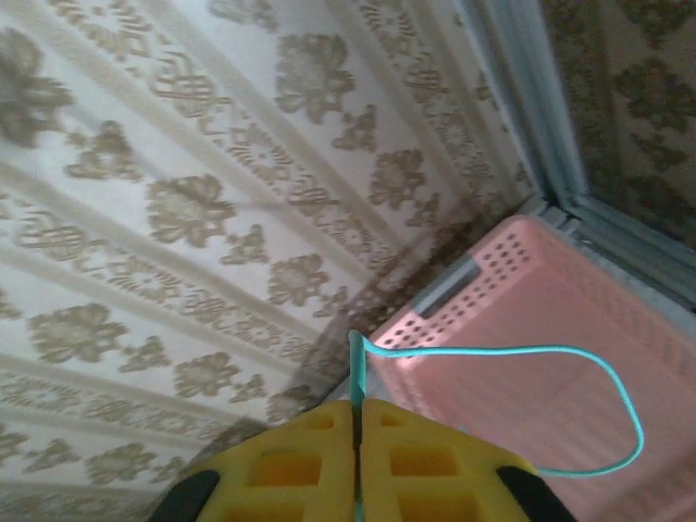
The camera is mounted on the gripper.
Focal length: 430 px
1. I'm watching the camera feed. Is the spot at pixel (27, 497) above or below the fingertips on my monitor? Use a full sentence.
The spot at pixel (27, 497) appears below the fingertips in the photo.
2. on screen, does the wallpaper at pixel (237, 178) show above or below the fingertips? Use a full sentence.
The wallpaper at pixel (237, 178) appears above the fingertips in the photo.
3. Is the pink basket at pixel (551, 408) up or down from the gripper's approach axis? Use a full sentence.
To aim directly at the pink basket at pixel (551, 408), the end effector must shift, in its own frame, down.
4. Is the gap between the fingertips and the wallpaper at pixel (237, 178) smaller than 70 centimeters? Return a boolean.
True
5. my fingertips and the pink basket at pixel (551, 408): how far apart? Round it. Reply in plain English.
Straight-line range from the fingertips to the pink basket at pixel (551, 408): 0.36 meters.
